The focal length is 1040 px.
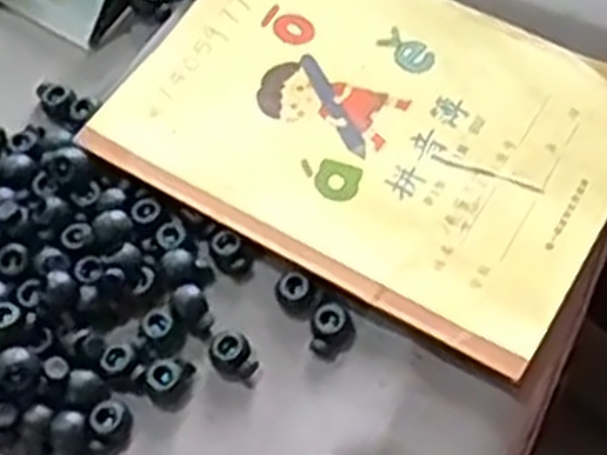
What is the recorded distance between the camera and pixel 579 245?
405mm

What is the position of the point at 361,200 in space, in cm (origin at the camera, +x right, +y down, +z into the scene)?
(2.4, -1.1, 42.4)

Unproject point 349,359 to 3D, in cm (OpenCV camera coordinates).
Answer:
(1.8, 5.0, 40.4)

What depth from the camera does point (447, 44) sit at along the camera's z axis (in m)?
0.455

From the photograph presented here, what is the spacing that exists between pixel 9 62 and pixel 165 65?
0.082 m

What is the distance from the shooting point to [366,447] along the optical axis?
383 millimetres

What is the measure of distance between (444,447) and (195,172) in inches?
5.88

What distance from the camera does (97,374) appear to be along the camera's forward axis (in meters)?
0.400

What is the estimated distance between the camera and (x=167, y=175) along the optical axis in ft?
1.420

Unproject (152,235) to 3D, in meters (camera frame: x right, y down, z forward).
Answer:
(-0.061, 0.003, 0.430)

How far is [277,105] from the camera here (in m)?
0.450

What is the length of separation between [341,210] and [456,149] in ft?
0.184

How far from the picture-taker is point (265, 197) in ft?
1.400

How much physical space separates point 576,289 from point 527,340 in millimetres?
33

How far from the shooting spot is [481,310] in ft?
1.295

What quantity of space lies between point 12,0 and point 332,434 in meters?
0.263

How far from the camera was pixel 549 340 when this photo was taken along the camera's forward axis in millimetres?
395

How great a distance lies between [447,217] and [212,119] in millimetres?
111

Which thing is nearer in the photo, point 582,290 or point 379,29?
point 582,290
